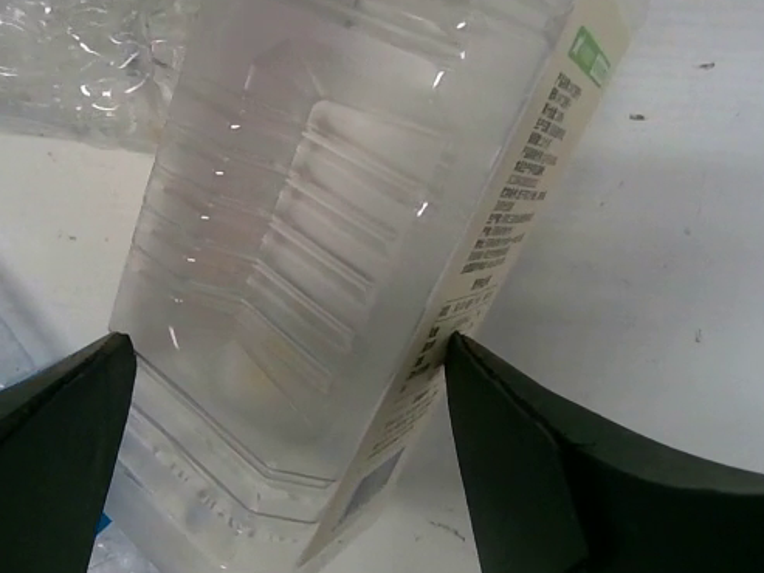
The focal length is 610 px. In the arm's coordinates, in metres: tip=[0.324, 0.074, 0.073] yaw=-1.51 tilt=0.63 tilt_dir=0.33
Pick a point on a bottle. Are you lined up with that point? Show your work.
Bottle: pixel (397, 72)
Going straight down, the gripper lands at: (290, 350)
Error right in the image ≈ 0.024 m
Error up in the image ≈ 0.064 m
Image right, in the arm's axes = (cos(yaw), sin(yaw)) = (cos(-1.51), sin(-1.51)) = (0.061, -0.998)
Image up, in the arm's axes = (-sin(yaw), cos(yaw)) = (0.998, 0.061)
Move = error right · image right + error up · image up = 0.024 · (0.061, -0.998) + 0.064 · (0.998, 0.061) = (0.065, -0.020) m
New position = tip + move = (0.324, 0.074) + (0.065, -0.020) = (0.389, 0.054) m
Distance to move = √(0.065² + (-0.020)²) = 0.068 m
Lined up (within 0.02 m)? 0.068 ≥ 0.02, so no
